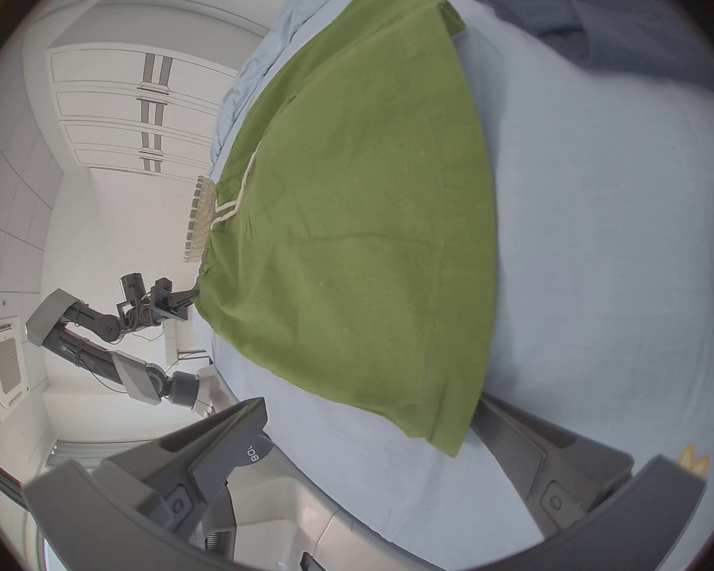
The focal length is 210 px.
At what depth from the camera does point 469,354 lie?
75 millimetres

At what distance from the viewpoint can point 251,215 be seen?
0.22m

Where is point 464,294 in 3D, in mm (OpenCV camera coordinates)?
(43, 3, 80)

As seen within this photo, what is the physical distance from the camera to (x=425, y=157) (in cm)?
9.2

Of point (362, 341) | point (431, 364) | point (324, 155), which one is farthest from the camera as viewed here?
point (324, 155)

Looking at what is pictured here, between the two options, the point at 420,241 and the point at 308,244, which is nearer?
the point at 420,241

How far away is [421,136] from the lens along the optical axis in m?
0.09

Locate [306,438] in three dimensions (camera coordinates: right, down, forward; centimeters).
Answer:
(-4.4, 13.1, 15.5)

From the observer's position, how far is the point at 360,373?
0.361ft

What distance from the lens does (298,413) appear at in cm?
16.3

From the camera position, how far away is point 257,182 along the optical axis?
0.679 ft

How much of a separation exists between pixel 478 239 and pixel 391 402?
3.34 inches

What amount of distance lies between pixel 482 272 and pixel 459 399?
51 mm

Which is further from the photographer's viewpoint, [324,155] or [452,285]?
[324,155]

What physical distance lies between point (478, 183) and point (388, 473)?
15.6 centimetres

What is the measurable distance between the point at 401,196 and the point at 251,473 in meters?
0.28

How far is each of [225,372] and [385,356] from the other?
15.65 inches

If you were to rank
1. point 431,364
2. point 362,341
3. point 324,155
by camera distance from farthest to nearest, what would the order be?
1. point 324,155
2. point 362,341
3. point 431,364

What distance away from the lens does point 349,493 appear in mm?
113

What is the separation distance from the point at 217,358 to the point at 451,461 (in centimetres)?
50.6

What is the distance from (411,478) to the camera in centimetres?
8.6

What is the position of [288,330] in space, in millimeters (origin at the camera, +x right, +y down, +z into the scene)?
(-55, 35, 163)
